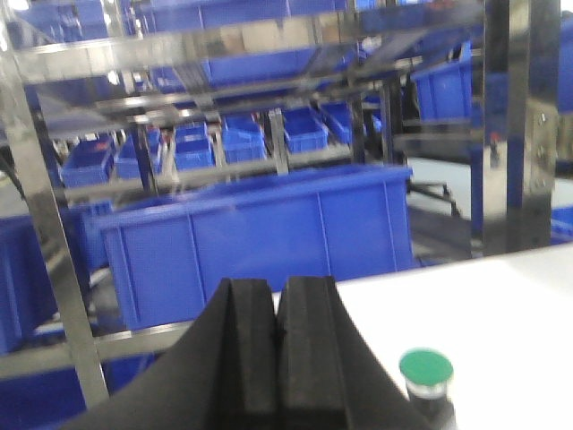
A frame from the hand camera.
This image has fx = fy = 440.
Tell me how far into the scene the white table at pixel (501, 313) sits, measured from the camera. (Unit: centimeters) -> 48.1 cm
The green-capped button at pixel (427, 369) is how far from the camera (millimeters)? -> 295 mm
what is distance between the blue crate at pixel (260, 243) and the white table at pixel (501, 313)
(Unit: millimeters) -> 317 mm
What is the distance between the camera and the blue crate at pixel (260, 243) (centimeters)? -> 64.3 cm
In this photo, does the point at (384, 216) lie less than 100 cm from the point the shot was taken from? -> Yes
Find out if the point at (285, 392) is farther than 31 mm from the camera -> Yes
